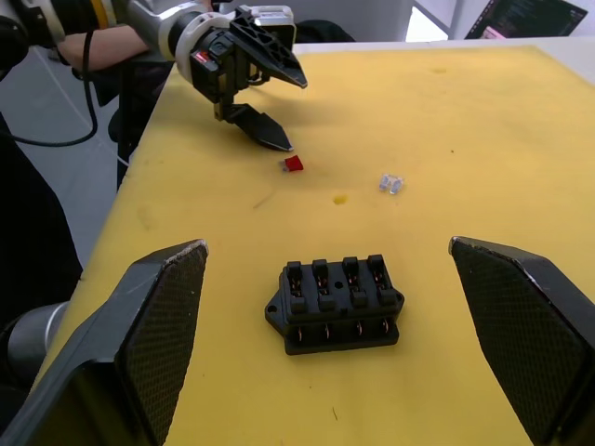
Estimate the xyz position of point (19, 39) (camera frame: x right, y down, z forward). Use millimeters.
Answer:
(-243, -158, 311)

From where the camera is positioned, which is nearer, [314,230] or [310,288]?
[310,288]

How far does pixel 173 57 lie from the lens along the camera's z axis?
331 millimetres

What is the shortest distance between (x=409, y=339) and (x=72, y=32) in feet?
1.32

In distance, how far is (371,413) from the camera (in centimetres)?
17.8

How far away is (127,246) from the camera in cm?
25.2

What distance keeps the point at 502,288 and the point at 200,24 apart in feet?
1.03

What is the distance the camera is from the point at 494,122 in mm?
392

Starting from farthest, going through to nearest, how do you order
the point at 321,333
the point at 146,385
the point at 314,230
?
the point at 314,230
the point at 321,333
the point at 146,385

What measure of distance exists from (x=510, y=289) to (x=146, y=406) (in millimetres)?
75

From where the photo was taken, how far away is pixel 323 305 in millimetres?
188

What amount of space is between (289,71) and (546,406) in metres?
0.27

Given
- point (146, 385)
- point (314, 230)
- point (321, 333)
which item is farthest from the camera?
point (314, 230)

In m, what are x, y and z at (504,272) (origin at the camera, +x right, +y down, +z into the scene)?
(0.045, 0.011, 0.078)

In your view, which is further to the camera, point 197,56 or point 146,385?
point 197,56

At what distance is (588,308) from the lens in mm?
64

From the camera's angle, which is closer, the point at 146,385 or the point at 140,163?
the point at 146,385

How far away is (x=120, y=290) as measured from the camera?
6.9 centimetres

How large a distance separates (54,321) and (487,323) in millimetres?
386

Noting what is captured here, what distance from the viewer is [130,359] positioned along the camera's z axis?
0.195ft

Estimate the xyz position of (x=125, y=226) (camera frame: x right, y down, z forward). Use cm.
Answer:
(-12.7, 0.4, 26.6)

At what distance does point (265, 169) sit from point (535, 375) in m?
0.27

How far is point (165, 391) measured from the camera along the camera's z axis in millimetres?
72
